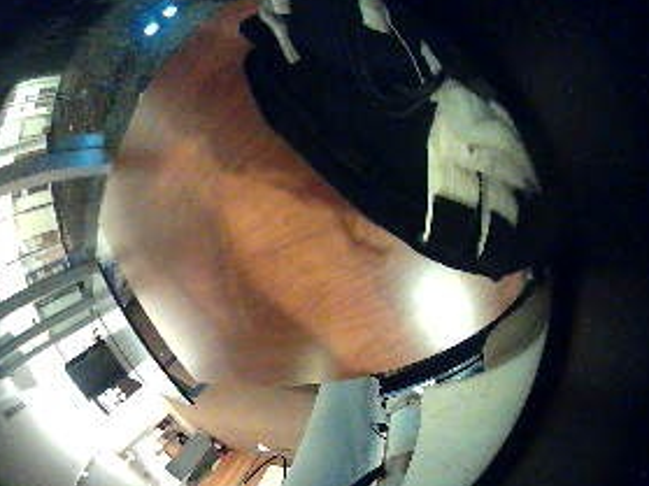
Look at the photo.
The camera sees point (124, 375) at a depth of 60.1 inches.
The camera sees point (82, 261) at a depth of 24.1 inches.
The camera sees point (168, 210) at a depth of 8.0 inches.
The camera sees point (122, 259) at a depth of 9.6 inches.
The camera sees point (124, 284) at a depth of 31.5 inches.
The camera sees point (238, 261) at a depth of 8.3 inches.
